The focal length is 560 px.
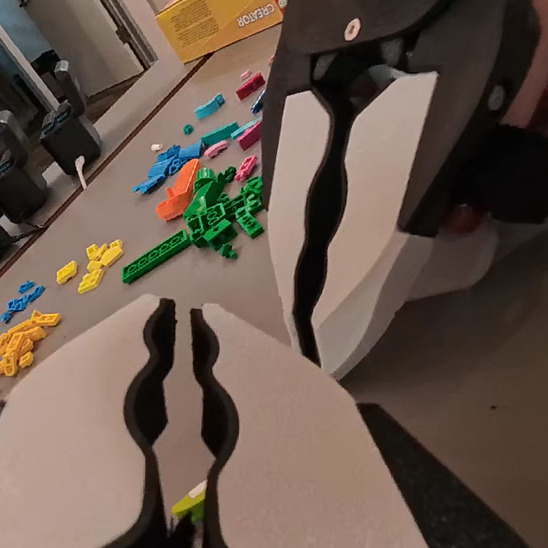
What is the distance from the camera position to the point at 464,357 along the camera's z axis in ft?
0.609

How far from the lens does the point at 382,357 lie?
0.658 ft

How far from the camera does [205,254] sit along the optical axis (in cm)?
32.2

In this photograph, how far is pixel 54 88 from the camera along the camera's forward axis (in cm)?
487.7

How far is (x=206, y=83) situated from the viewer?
58.6 centimetres

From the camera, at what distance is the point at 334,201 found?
201 millimetres

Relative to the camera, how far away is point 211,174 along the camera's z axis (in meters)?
0.385

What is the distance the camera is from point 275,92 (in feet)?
0.712

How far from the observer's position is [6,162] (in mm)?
565
